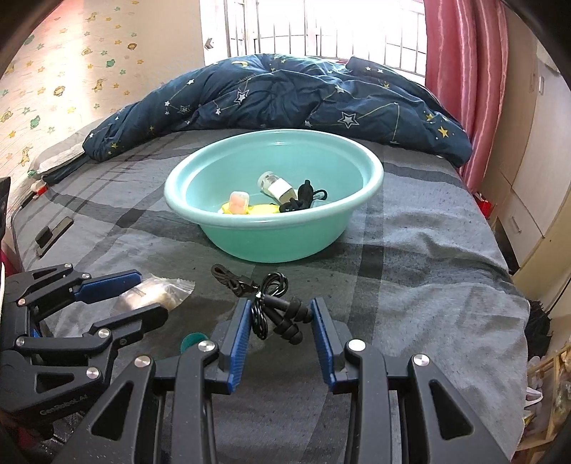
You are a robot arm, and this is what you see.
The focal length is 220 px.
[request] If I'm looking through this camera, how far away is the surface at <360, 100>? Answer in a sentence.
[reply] In camera coordinates, the surface at <360, 100> has a depth of 47.4 cm.
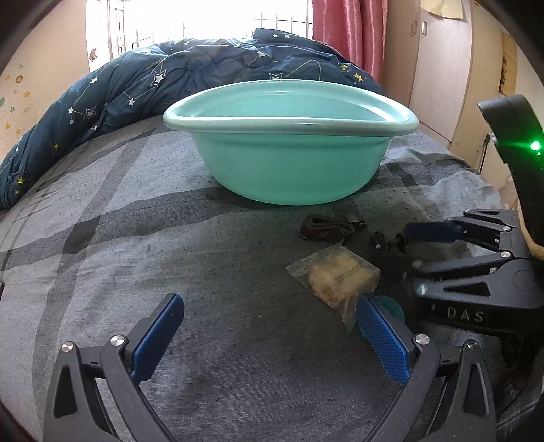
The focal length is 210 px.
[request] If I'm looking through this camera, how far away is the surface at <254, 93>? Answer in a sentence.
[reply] In camera coordinates, the surface at <254, 93> has a depth of 27.4 cm.
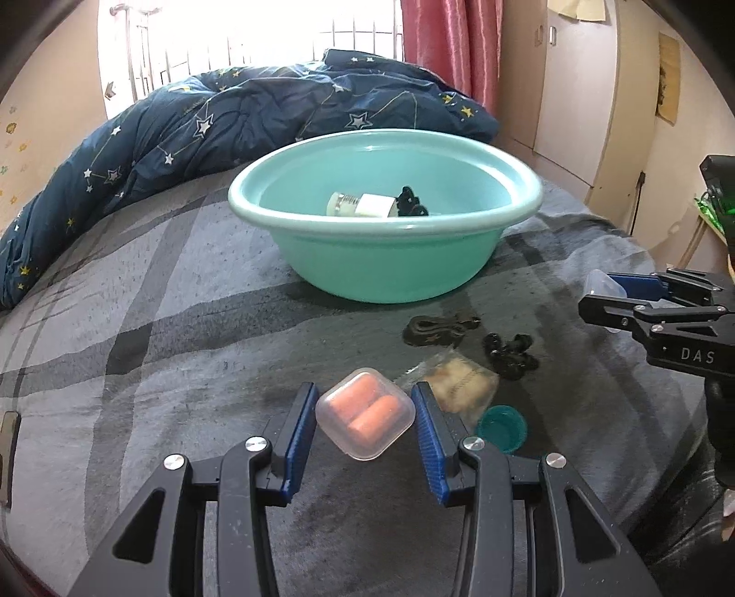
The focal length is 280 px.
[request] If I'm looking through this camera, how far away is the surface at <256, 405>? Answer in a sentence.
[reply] In camera coordinates, the surface at <256, 405> has a depth of 16.8 cm.
